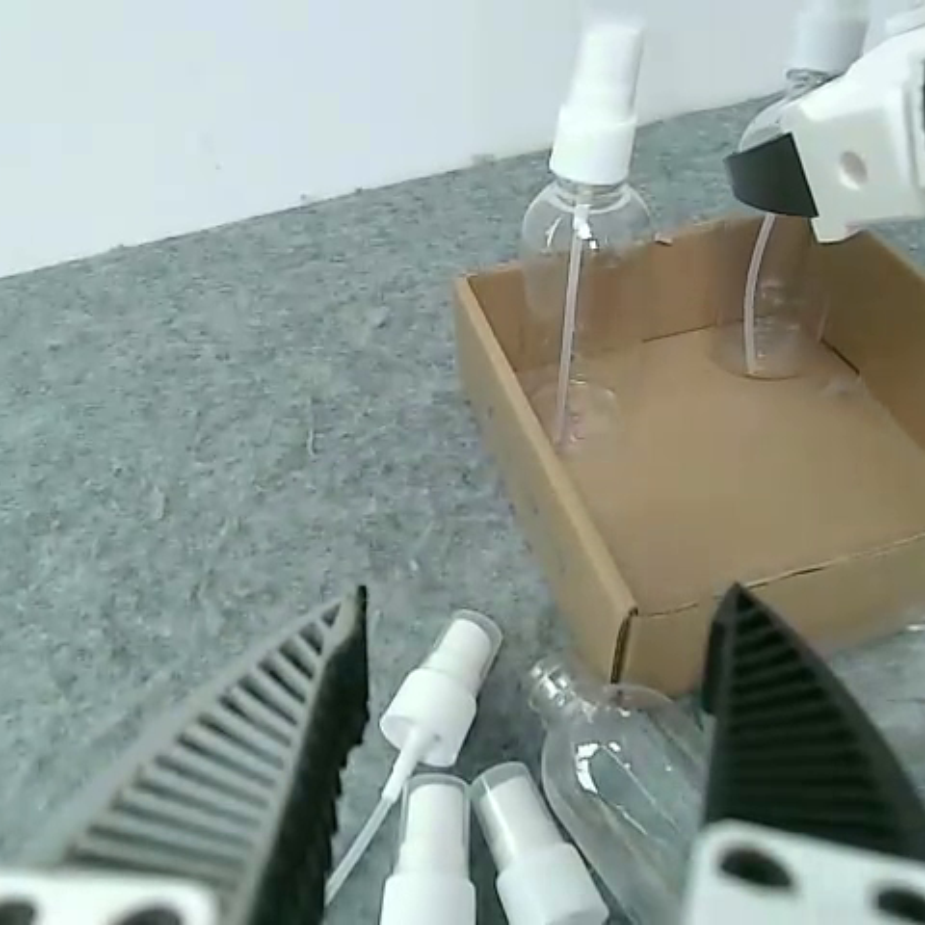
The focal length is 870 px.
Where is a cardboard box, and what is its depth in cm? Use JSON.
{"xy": [893, 476], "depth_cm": 28.2}
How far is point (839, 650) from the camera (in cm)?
23.7
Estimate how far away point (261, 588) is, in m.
0.26
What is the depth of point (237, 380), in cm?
32.9
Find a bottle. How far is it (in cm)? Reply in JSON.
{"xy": [588, 230], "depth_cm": 24.7}
